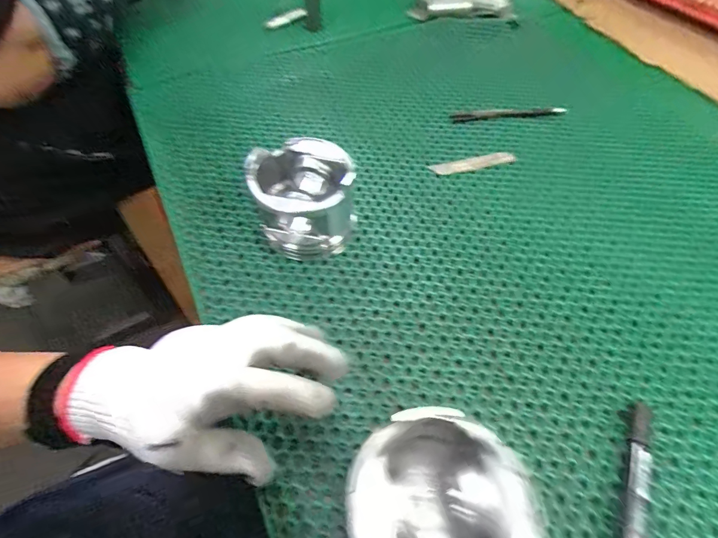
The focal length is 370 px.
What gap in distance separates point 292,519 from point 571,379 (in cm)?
24.0

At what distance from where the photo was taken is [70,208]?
706 mm

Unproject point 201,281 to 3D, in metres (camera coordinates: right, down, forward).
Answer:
(-0.151, 0.012, 0.358)

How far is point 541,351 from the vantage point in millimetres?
321

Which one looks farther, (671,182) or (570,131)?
(570,131)

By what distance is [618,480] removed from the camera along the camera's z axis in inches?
10.52

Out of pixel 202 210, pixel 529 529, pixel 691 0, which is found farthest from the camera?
pixel 691 0

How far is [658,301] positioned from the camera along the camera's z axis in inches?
13.78

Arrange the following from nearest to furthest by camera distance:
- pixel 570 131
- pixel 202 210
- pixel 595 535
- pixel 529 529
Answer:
pixel 529 529 < pixel 595 535 < pixel 202 210 < pixel 570 131

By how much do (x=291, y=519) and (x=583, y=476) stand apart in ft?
0.686

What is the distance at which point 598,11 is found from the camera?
67.5 cm

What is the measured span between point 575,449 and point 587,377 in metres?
0.061

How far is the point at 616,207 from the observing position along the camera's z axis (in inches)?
16.31

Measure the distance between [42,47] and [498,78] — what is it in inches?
24.99

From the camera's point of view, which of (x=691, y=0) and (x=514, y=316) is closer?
(x=514, y=316)

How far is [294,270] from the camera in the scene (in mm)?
364

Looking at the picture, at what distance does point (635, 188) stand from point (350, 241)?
1.101ft

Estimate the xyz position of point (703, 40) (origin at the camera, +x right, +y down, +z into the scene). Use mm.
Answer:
(569, -378, 618)

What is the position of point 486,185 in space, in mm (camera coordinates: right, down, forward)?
(147, -97, 431)

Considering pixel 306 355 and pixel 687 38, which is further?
pixel 687 38

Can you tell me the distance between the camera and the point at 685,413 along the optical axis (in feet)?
0.971

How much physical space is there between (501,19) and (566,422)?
63.4cm

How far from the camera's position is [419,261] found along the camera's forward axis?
0.371m
